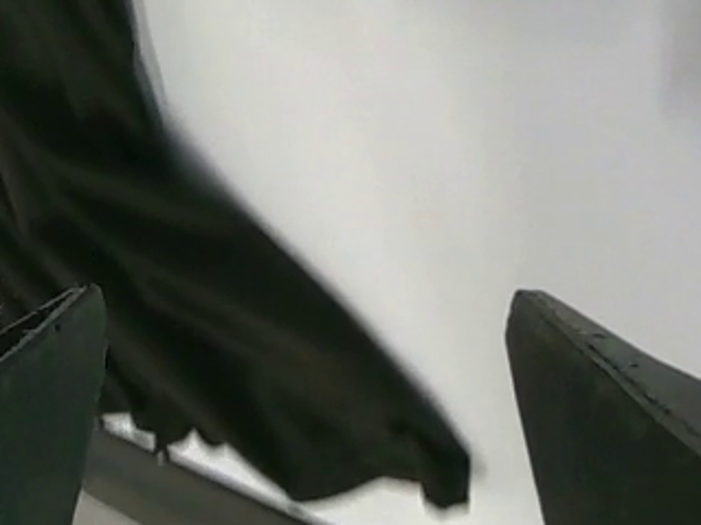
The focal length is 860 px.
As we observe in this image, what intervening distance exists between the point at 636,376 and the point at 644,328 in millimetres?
139

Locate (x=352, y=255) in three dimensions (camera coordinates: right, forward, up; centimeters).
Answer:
(-0.1, 27.8, 0.3)

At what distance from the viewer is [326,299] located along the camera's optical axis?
29.3 centimetres

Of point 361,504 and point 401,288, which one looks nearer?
point 401,288

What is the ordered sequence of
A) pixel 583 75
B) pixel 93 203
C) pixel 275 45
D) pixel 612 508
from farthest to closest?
1. pixel 93 203
2. pixel 275 45
3. pixel 583 75
4. pixel 612 508

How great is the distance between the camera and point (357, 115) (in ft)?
0.768

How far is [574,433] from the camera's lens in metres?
0.113

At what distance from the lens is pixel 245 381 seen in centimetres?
33.6

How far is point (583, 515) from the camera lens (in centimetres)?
11.1

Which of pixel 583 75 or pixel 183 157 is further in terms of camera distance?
pixel 183 157

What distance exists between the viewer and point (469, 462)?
32.3 centimetres

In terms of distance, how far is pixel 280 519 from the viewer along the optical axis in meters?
0.466

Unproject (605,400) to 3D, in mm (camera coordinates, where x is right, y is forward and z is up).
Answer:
(29, 101, -15)

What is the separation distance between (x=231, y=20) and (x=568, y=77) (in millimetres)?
96

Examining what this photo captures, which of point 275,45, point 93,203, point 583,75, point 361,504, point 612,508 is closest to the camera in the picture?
point 612,508

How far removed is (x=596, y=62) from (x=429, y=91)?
0.147 feet

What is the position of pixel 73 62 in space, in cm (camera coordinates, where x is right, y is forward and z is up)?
(-8.4, 25.1, 6.1)

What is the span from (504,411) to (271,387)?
9.3cm

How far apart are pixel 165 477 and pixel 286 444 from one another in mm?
203

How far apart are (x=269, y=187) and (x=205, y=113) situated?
0.104 ft

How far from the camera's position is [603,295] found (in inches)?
9.13

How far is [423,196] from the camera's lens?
24.2 centimetres

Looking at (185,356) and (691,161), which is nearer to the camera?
(691,161)
